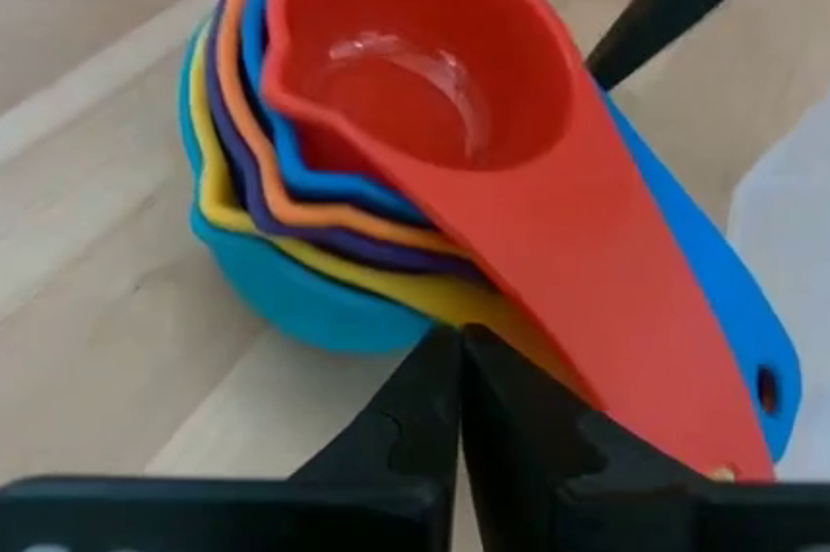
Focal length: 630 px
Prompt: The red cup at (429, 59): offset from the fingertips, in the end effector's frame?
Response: Left by 0.3 cm, then up by 4.5 cm, then forward by 5.4 cm

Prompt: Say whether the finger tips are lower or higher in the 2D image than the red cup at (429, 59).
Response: Lower

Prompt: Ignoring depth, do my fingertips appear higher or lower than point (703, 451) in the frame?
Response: Higher

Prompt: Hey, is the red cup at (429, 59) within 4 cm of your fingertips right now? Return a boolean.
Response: False

